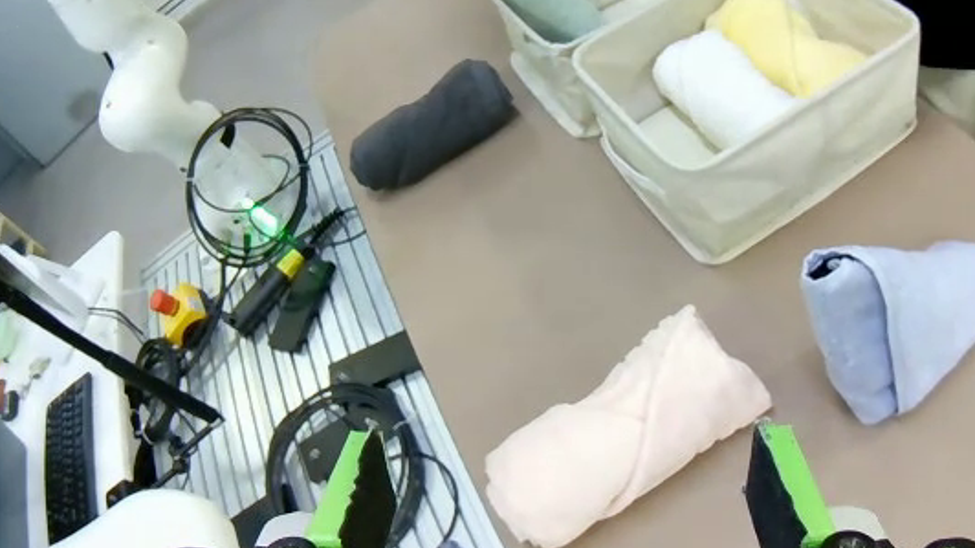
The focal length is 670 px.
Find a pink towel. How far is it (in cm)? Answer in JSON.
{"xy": [589, 455], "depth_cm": 46.6}
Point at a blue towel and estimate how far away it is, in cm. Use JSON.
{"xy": [898, 317], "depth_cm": 39.3}
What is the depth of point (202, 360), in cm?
95.0
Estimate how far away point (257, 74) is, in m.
2.913
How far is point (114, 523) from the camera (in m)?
0.326
